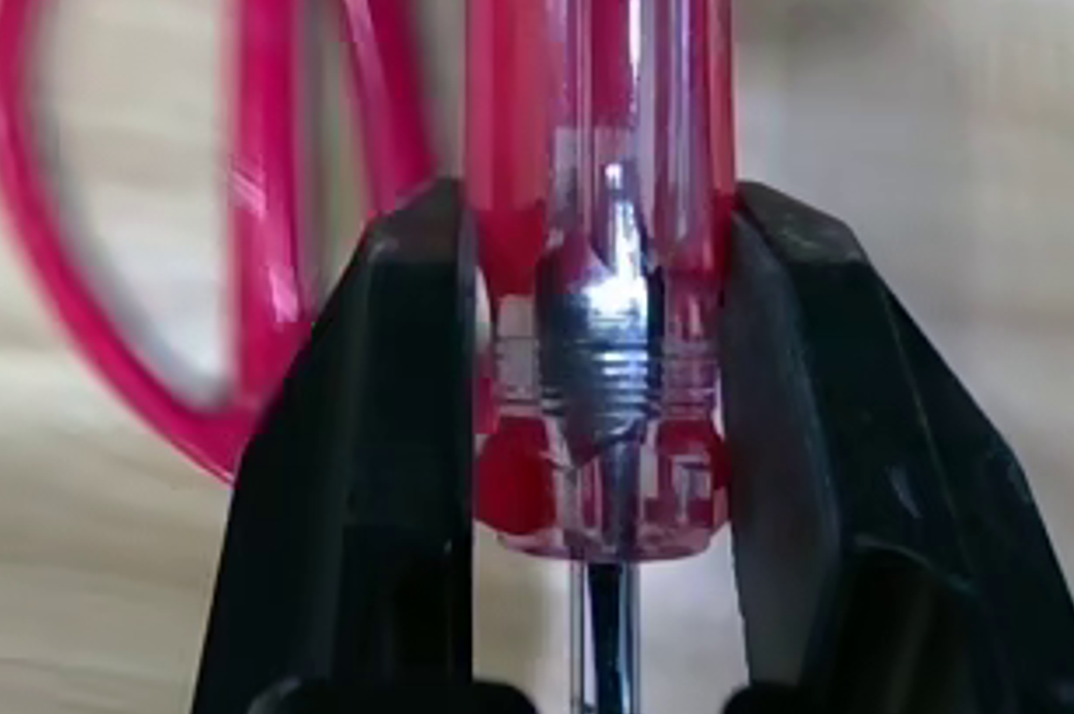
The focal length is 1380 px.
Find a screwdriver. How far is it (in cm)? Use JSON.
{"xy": [596, 19], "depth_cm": 11.9}
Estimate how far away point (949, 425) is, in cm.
9.0
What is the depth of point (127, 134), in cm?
18.1
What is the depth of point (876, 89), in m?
0.199
